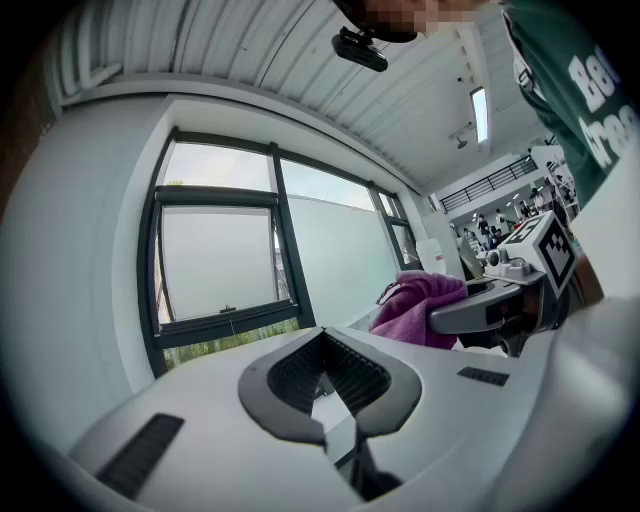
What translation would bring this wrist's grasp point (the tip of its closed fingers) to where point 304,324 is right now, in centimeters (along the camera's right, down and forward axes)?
(-11.7, 41.3, 83.0)

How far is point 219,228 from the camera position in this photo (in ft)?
2.98

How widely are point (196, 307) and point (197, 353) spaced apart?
27.0 cm

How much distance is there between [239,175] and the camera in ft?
3.40

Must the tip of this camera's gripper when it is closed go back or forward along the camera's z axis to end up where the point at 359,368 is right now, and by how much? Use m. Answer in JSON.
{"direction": "back", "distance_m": 0.041}

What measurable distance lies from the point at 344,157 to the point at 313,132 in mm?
540

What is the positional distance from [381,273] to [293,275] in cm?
123.8

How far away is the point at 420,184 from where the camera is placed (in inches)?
119.94

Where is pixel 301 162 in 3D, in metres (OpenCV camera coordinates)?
(-0.208, -0.976, 1.456)

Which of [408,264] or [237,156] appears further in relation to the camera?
[408,264]

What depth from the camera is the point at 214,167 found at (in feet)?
3.03

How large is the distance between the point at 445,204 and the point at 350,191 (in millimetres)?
2910

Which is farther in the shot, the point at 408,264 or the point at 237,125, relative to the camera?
the point at 408,264

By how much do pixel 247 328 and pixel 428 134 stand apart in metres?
3.08

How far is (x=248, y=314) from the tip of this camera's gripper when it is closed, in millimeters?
831

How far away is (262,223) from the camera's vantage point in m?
1.10

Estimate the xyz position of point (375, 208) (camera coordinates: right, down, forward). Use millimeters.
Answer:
(828, -695, 2173)

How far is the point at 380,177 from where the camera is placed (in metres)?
2.20

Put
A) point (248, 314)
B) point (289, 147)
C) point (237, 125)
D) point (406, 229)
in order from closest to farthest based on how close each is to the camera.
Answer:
1. point (248, 314)
2. point (237, 125)
3. point (289, 147)
4. point (406, 229)

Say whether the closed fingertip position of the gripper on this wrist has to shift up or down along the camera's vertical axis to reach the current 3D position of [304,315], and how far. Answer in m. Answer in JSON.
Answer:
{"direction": "down", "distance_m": 0.351}

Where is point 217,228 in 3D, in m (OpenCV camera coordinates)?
(-0.702, -0.174, 0.900)

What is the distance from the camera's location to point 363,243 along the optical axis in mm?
1716

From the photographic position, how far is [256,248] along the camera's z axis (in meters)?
1.04

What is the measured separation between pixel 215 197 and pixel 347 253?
1219mm

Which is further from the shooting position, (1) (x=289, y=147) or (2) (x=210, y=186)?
(1) (x=289, y=147)

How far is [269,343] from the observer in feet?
0.27

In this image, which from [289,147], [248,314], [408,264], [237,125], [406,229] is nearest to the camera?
[248,314]
